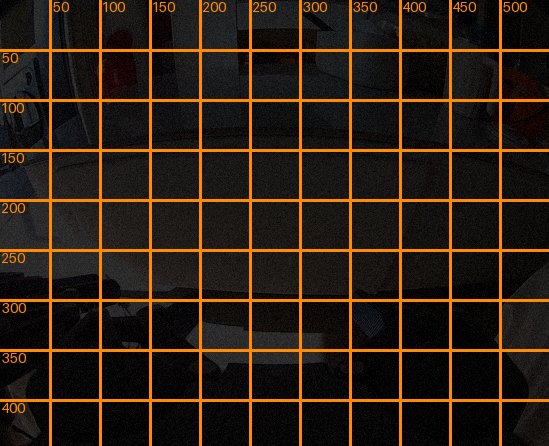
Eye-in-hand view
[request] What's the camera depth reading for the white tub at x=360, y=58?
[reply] 34 cm
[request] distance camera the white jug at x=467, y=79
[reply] 27 cm
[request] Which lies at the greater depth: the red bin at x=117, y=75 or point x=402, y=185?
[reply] the red bin at x=117, y=75
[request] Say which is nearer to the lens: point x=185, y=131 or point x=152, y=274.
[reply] point x=185, y=131
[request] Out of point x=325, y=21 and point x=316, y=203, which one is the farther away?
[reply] point x=325, y=21
